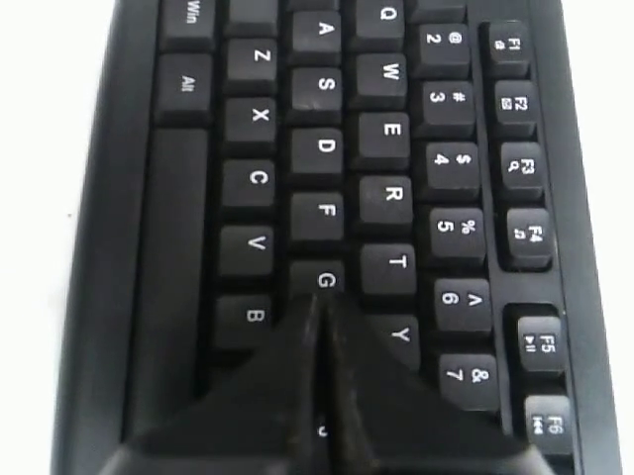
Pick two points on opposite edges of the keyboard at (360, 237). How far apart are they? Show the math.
Physical size ≈ 14.3 cm
Edges: (77, 237), (590, 237)
Size in pixels = 590 - 77 = 513 px
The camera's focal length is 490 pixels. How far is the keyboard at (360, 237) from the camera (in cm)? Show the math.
Distance from the camera = focal length × physical size / size in pixels = 490 × 14.3 / 513 = 13.7 cm
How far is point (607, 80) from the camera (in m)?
0.167
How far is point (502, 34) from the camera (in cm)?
14.5
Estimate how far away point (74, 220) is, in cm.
15.2
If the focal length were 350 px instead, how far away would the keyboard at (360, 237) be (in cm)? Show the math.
Distance from the camera = focal length × physical size / size in pixels = 350 × 14.3 / 513 = 9.8 cm
